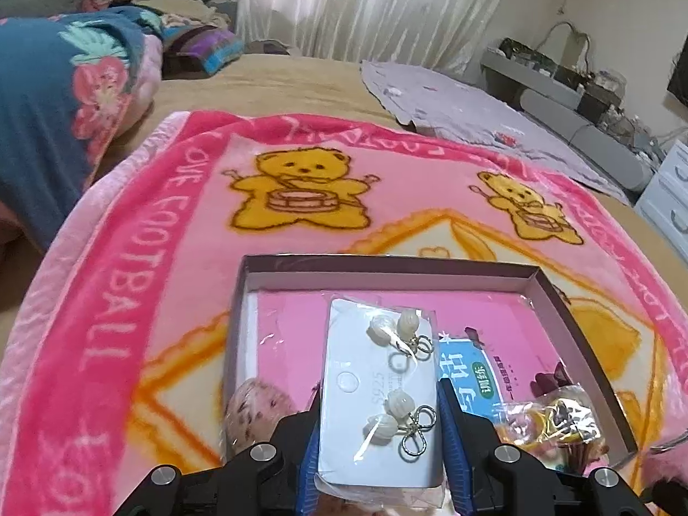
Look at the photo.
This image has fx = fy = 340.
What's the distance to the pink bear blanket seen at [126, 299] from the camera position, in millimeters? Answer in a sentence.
From the lens, the pink bear blanket seen at [126, 299] is about 236 millimeters away.

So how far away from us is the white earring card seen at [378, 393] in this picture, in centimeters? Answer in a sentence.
The range from the camera to the white earring card seen at [378, 393] is 10 centimeters.

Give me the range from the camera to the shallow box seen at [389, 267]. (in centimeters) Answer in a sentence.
Measured from the camera, the shallow box seen at [389, 267] is 30 centimeters away.

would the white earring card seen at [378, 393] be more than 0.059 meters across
no

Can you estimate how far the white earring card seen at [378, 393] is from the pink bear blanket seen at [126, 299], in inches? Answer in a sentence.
Between the pink bear blanket seen at [126, 299] and the white earring card seen at [378, 393], the distance is 10 inches.

